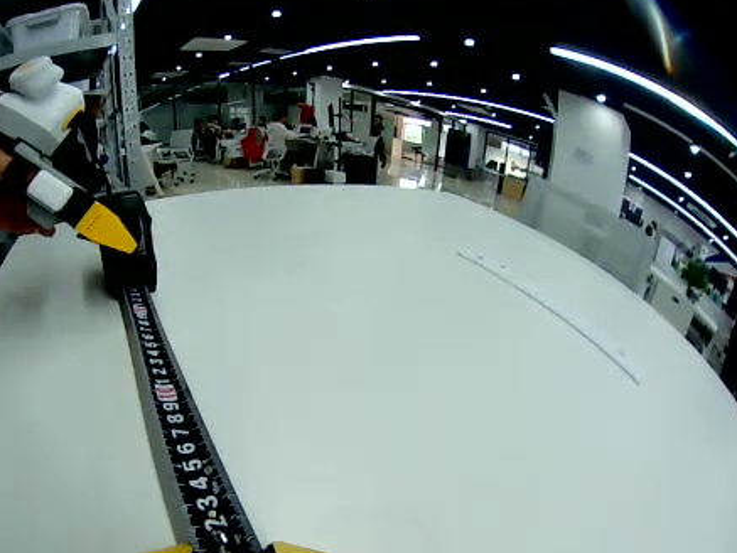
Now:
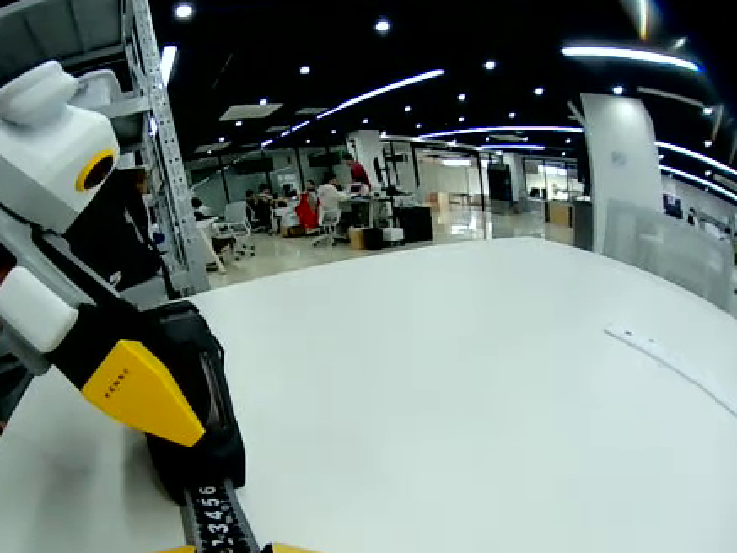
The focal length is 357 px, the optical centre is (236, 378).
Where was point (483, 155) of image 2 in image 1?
[446, 120]
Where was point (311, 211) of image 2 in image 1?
[256, 145]
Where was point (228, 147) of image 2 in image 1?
[184, 76]
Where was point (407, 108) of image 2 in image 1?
[374, 63]
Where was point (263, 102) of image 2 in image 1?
[228, 37]
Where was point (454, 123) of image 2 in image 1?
[421, 86]
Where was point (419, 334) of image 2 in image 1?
[291, 233]
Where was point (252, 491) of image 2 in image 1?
[159, 294]
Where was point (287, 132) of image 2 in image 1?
[247, 68]
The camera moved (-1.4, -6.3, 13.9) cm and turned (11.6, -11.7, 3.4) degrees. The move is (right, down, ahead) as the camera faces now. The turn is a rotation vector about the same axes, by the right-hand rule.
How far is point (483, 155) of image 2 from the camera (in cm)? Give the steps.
Match in image 1: (446, 120)
Lens distortion: too large to triangulate
Depth ≈ 425.4 cm
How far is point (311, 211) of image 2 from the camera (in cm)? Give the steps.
Match in image 1: (256, 145)
Lens distortion: too large to triangulate
Depth ≈ 449.0 cm
